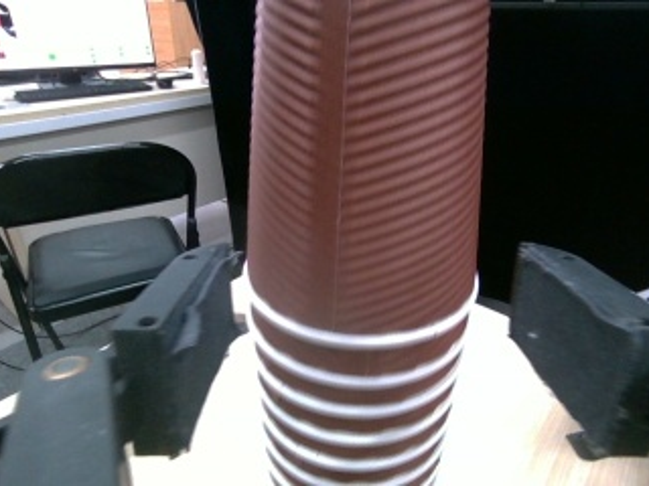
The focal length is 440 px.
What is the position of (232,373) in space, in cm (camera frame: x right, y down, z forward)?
(-10.4, 14.7, 49.7)

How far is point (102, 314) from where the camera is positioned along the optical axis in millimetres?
1623

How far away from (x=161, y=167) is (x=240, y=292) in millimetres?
513

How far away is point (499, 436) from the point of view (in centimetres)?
42.7

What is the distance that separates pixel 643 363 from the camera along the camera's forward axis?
2.65 inches

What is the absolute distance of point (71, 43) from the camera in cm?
161.2

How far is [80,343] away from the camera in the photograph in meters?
1.464

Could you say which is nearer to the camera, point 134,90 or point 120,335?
point 120,335

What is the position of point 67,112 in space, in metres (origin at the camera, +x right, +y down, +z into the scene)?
(-0.827, -0.422, 1.419)

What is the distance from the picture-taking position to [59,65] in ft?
5.292

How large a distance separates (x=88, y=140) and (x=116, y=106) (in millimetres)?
153

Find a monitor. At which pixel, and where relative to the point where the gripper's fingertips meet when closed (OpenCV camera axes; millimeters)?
[51, 39], offset (-980, -732, 1449)

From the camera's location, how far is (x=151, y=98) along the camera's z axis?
160.1cm

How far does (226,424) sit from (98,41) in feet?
5.669

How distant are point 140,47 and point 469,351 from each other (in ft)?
5.954

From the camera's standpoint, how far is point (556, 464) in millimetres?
398

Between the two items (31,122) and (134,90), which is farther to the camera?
(134,90)
